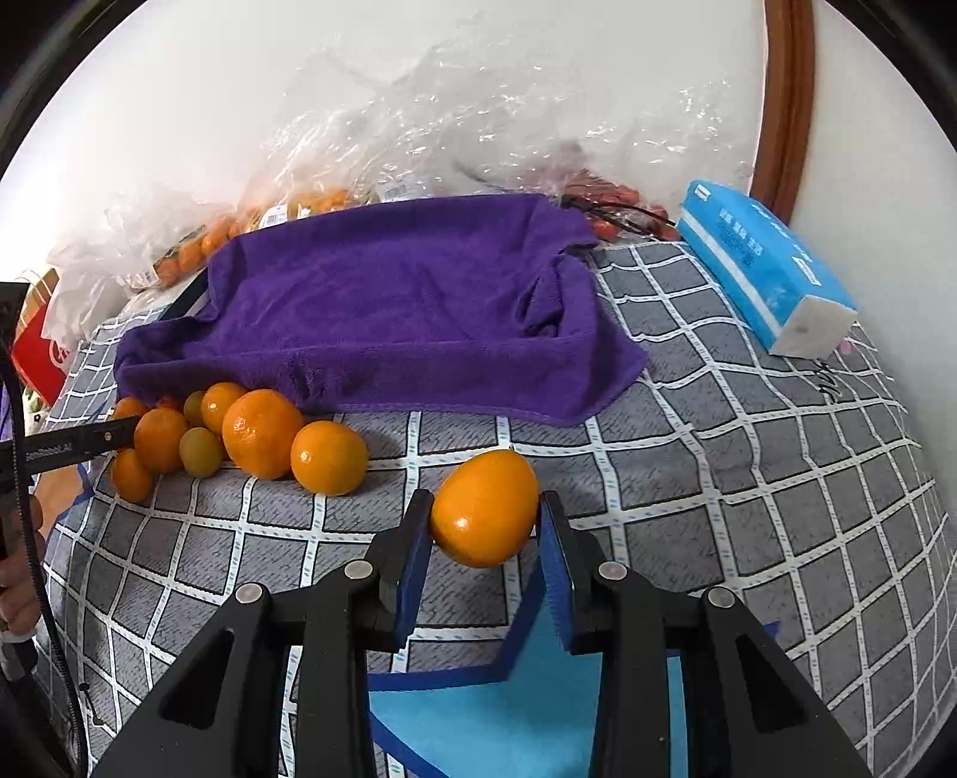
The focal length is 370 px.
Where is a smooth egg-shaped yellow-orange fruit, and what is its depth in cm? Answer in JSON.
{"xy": [486, 506], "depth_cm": 10.1}
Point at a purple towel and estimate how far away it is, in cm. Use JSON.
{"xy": [453, 303], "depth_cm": 23.0}
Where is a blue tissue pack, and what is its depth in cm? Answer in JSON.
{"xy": [785, 292], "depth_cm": 15.9}
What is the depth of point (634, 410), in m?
0.167
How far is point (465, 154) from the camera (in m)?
0.275
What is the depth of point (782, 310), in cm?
16.4
